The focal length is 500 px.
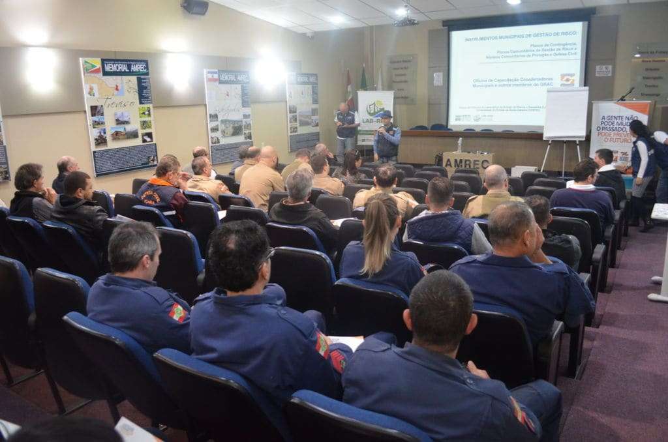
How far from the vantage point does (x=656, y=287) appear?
4.43 meters

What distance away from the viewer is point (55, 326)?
2.37 meters

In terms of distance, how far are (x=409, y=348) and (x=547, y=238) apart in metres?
2.06

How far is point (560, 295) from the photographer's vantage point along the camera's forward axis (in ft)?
7.30

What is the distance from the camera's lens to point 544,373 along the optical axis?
7.23 ft

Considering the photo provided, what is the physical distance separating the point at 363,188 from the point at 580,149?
18.8 feet

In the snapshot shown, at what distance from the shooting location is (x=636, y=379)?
116 inches

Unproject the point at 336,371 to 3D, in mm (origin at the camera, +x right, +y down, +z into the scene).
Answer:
(11, 540, 1809)

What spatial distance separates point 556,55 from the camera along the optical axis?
949 centimetres

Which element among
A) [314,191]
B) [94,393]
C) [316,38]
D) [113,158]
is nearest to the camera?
[94,393]

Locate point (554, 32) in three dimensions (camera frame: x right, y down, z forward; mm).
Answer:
(4120, -3522, 9422)

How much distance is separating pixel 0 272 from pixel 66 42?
5109mm

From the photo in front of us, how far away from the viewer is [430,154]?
1043 cm

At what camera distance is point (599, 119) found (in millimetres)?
8219

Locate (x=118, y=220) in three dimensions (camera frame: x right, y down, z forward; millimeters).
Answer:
(-1530, -2, 3572)

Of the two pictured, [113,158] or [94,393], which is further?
[113,158]

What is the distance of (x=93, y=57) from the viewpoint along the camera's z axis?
22.4 ft

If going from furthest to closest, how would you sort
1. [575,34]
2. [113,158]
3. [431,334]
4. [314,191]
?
1. [575,34]
2. [113,158]
3. [314,191]
4. [431,334]

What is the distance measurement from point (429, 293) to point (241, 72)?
8598 mm

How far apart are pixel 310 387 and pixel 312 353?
13 centimetres

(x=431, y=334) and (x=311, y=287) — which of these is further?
(x=311, y=287)

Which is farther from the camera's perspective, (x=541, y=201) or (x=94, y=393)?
(x=541, y=201)

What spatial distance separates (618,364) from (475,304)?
1574 millimetres
